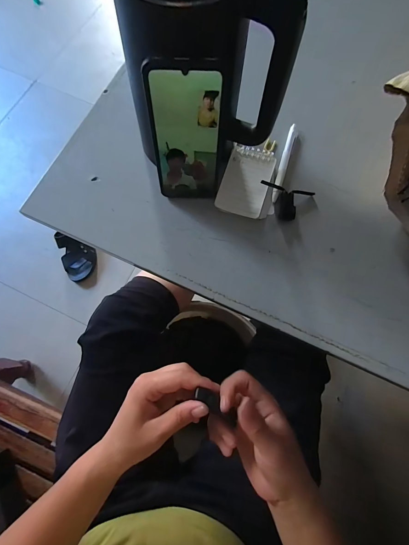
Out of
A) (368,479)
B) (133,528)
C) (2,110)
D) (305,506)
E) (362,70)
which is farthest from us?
(2,110)

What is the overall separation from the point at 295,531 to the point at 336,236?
0.338 meters

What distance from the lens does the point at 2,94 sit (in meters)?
1.290

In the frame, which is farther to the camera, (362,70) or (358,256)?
(362,70)

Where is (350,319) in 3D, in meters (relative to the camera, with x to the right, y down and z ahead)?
(0.196, 0.063, 0.360)

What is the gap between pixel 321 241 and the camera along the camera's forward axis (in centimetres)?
38.1

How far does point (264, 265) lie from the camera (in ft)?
1.214

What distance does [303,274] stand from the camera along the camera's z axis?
1.205ft

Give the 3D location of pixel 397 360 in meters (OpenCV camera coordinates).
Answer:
(0.247, 0.112, 0.343)

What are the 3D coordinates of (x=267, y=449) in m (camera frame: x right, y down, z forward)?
(0.054, 0.150, 0.225)

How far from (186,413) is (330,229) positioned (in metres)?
0.309

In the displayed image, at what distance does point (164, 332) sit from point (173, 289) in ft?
0.875

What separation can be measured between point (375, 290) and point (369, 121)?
0.316 m

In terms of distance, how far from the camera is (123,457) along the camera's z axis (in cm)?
23.9

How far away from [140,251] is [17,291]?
81.5 centimetres

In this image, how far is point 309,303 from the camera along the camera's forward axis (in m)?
0.360

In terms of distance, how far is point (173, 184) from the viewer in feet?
1.215

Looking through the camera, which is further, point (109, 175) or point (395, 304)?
point (109, 175)

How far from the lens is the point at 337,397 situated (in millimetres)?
843

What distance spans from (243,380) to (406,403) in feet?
2.823

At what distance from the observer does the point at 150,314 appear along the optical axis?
444 mm

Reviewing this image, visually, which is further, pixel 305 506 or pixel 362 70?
pixel 362 70

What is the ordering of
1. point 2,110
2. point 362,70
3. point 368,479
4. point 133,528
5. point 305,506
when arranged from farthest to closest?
point 2,110, point 368,479, point 362,70, point 133,528, point 305,506
